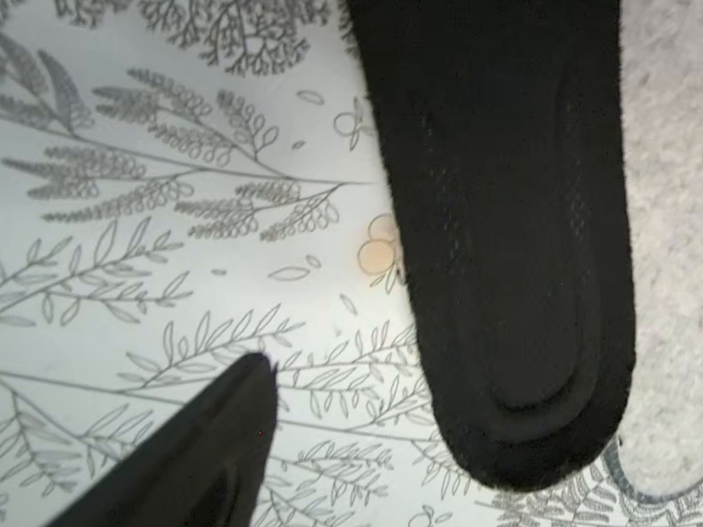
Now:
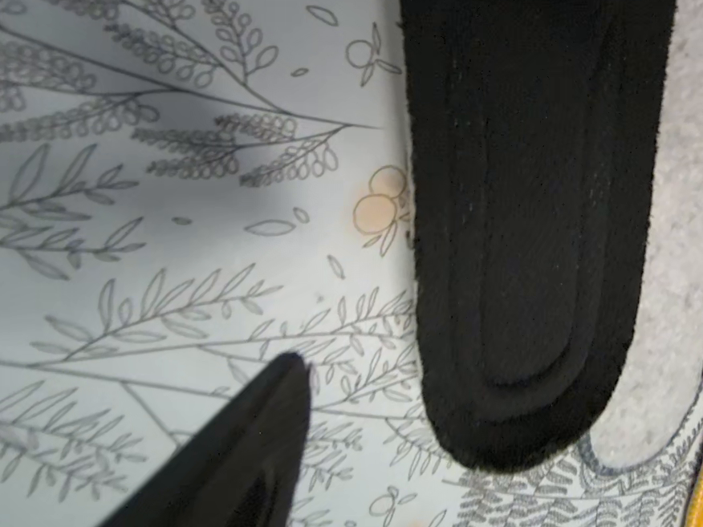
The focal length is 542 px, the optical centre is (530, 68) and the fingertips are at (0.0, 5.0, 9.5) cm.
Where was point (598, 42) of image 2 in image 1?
[554, 89]
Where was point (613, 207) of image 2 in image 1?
[594, 235]
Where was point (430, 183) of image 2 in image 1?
[414, 226]
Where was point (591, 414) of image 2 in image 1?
[605, 435]
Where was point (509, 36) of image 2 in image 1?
[468, 94]
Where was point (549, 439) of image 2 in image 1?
[564, 460]
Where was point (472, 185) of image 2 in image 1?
[455, 225]
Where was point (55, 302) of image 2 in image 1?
[132, 341]
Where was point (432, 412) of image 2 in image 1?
[447, 433]
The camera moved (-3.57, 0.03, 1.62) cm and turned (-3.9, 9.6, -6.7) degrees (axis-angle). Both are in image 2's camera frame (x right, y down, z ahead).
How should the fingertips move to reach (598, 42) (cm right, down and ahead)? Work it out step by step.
Match in image 1: (554, 89)
Lens distortion: small
Without the rotation = (554, 89) rotated by (3.9, -9.6, 6.7) degrees = (463, 49)
Parallax in x = 463 − 598 = -135 px
Pixels from centre = 463 − 530 = -67 px
Depth = (focal length × move right − pixels from centre × move ahead) / parallax = (542 × (-3.57) − (-67) × 1.62) / (-135) = (-1934.94 − (-108.54)) / (-135) = -1826.4 / (-135) = 13.5 cm
Right of the camera = (x − centre x) × depth / focal length = (598 − 530) × 13.5 / 542 = 1.7 cm
Down from the camera = (y − centre y) × depth / focal length = (42 − 68) × 13.5 / 542 = -0.6 cm
Offset = (right, down, depth) − fingertips = (1.7, -0.6, 13.5) − (0.0, 5.0, 9.5) = (1.7, -5.6, 4.0) cm
Between the fingers? no
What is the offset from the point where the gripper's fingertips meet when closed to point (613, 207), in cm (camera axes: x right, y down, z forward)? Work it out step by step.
Match in image 1: (594, 235)
Lens distortion: small
Without the rotation = (594, 235) rotated by (3.9, -9.6, 6.7) degrees = (485, 196)
Parallax in x = 485 − 613 = -128 px
Pixels from centre = 485 − 530 = -45 px
Depth = (focal length × move right − pixels from centre × move ahead) / parallax = (542 × (-3.57) − (-45) × 1.62) / (-128) = (-1934.94 − (-72.9)) / (-128) = -1862.04 / (-128) = 14.5 cm
Right of the camera ≈ 2.2 cm
Down from the camera ≈ 3.5 cm
Offset = (right, down, depth) − fingertips = (2.2, 3.5, 14.5) − (0.0, 5.0, 9.5) = (2.2, -1.5, 5.0) cm
Between the fingers? no
